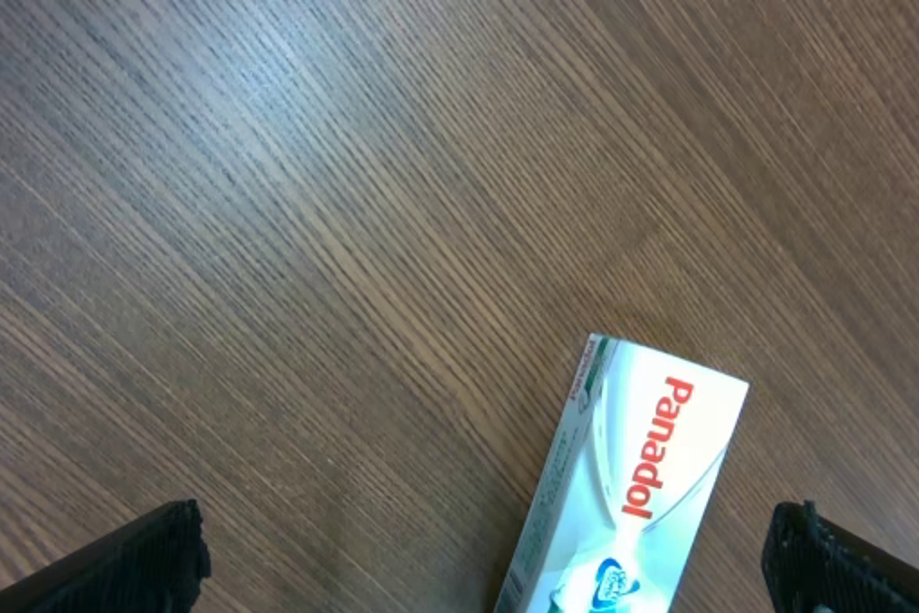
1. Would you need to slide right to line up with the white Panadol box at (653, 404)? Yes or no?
Yes.
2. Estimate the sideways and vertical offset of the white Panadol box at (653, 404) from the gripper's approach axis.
Right 5.4 centimeters and down 3.4 centimeters.
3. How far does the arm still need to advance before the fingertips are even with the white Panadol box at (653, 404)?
About 8.9 centimeters.
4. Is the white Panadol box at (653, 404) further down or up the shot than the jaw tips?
Up.
